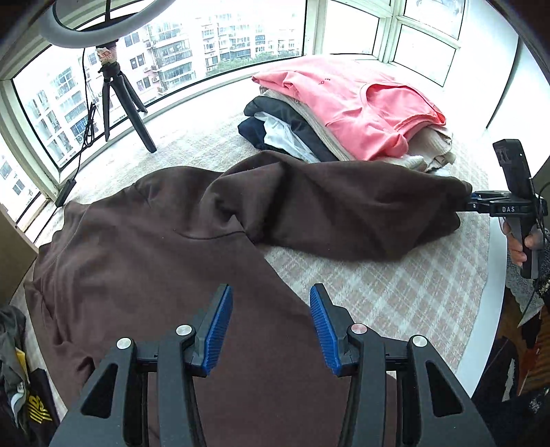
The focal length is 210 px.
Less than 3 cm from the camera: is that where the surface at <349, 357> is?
no
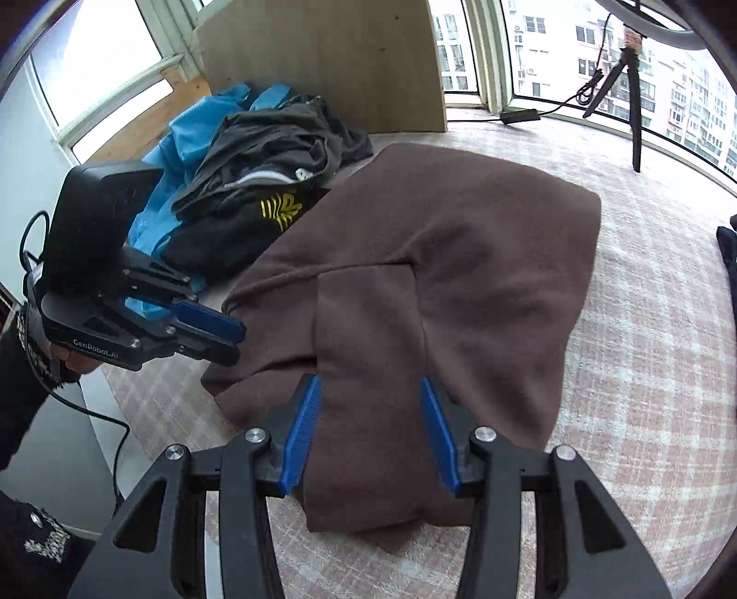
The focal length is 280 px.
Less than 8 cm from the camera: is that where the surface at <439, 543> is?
no
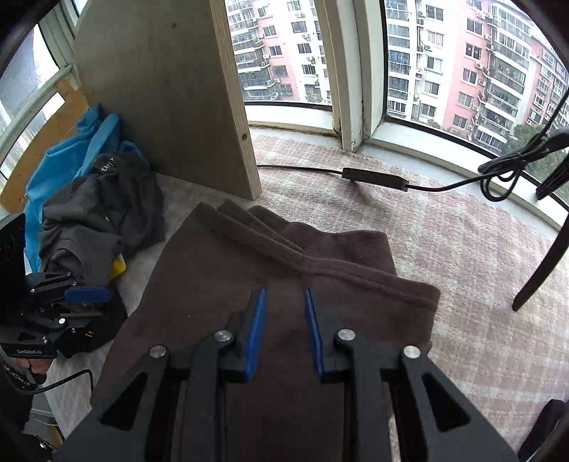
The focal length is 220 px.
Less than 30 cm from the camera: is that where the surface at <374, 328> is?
yes
